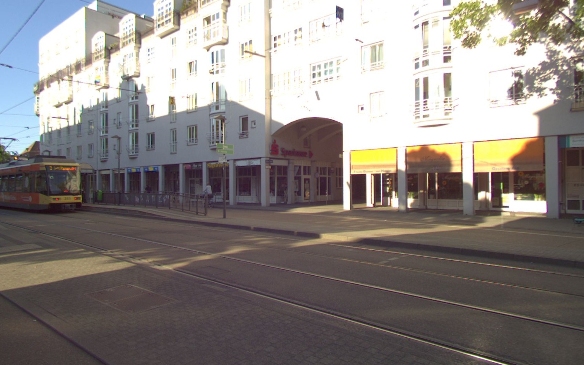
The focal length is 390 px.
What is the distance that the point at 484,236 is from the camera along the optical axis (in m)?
11.3

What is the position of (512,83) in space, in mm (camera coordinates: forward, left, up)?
(17832, -9919, 4340)

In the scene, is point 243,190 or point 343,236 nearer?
point 343,236

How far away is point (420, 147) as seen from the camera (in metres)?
20.4

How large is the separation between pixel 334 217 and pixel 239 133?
12731mm

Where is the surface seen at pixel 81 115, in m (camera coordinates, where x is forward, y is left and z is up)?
(46.67, 26.20, 8.17)

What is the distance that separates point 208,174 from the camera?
31637mm

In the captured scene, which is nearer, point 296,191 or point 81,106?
point 296,191

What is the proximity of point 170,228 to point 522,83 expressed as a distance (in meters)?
16.2

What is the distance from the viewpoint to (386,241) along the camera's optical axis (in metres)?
9.95

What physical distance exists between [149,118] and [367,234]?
31.1 metres

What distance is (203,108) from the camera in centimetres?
3160

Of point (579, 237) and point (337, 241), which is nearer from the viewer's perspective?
point (337, 241)

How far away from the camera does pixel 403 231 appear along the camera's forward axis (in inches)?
495

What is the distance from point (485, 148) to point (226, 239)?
13485 mm

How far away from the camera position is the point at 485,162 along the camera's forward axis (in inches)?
728

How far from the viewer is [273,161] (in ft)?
92.0

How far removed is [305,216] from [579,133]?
1333cm

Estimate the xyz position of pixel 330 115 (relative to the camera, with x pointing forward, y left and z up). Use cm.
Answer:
(2449, -243, 410)

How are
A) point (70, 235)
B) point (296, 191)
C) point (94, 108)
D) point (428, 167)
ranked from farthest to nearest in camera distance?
1. point (94, 108)
2. point (296, 191)
3. point (428, 167)
4. point (70, 235)

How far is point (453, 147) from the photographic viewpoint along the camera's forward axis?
63.5ft

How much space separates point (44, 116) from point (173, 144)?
110 ft

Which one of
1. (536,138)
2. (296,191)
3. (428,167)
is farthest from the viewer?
(296,191)
